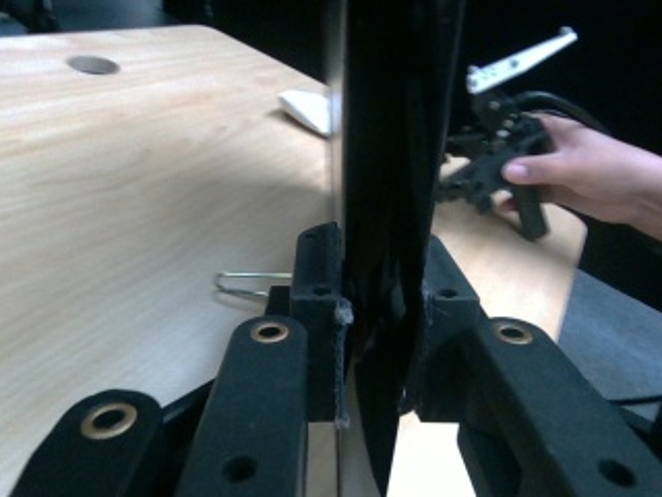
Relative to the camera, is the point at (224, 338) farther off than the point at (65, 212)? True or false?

False.

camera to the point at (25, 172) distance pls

Roughly 12.3 inches.

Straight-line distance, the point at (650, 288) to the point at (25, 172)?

Roughly 57.0 inches.

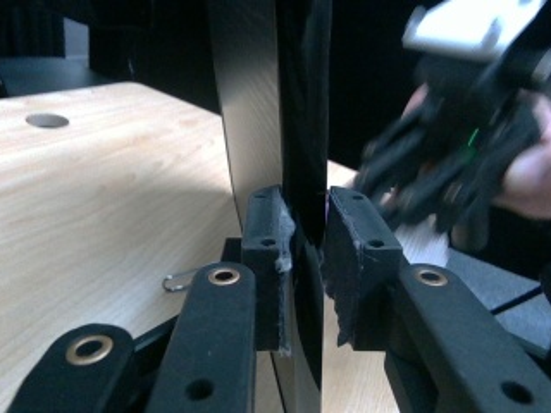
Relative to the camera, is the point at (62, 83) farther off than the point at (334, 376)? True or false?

True.

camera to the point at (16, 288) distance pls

Roughly 10.1 inches.

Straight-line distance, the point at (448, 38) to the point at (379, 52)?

Roughly 39.1 inches.

